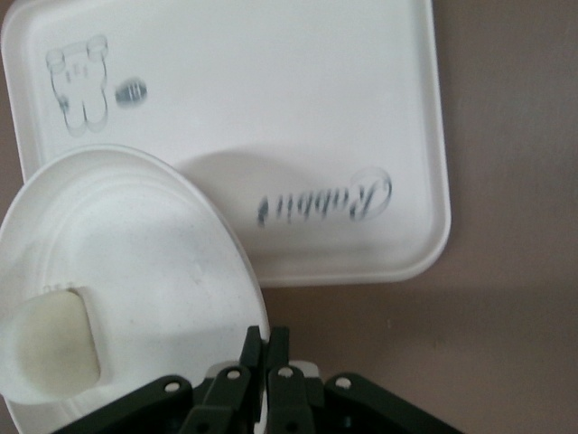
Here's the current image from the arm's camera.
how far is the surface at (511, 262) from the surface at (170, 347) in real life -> Just about 0.188 m.
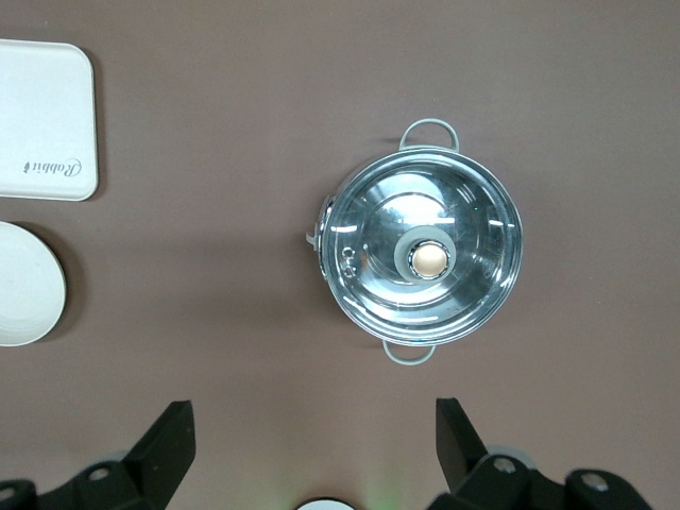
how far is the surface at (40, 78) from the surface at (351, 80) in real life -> Just about 0.444 m.
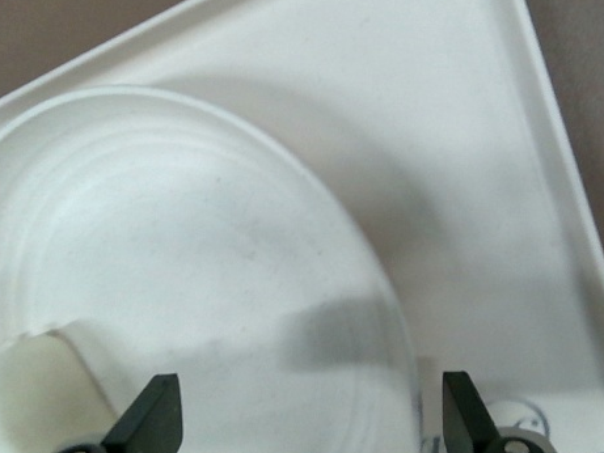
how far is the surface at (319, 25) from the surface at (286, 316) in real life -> Just about 0.097 m.
